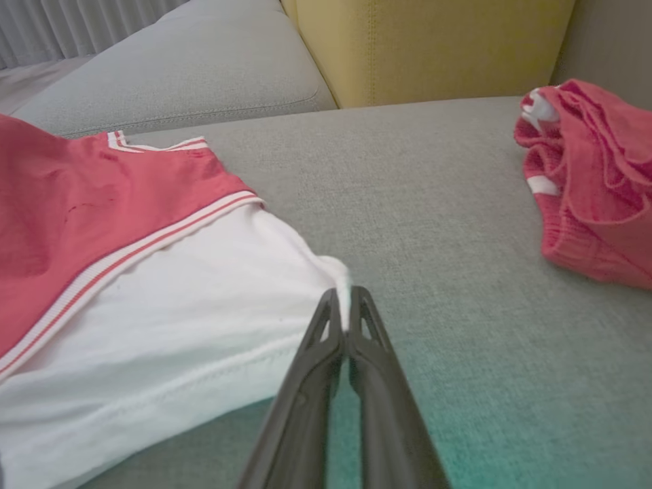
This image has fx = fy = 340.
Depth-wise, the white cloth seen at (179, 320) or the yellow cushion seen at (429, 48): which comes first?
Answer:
The white cloth is the nearer one.
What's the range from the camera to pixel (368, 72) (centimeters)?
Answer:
The depth is 47.7 centimeters.
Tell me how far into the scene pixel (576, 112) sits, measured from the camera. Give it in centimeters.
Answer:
Its depth is about 16.7 centimeters.
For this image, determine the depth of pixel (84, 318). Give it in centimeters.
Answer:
I'd say 13.0 centimeters.
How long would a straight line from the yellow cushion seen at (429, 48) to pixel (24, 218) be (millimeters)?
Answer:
457 millimeters or so.
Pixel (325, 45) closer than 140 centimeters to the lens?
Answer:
yes
